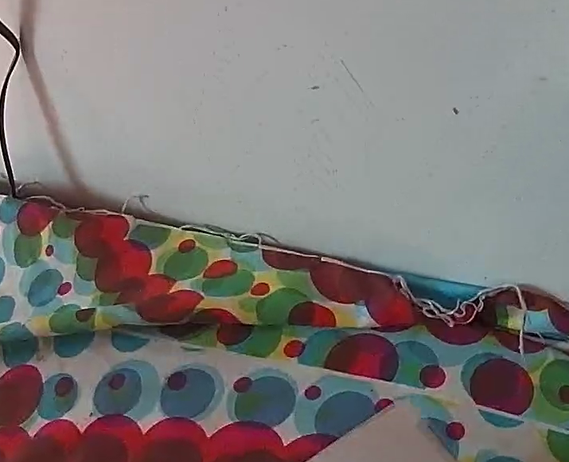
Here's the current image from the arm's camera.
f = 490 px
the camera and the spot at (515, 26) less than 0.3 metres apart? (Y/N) Y
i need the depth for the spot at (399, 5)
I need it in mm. roughly 132 millimetres
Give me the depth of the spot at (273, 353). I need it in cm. roughly 20.5 centimetres
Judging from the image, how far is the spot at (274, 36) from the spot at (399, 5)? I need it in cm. roughly 4.6 centimetres
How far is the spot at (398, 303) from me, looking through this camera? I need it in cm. roughly 20.2 centimetres
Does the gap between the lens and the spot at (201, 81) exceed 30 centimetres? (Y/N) N
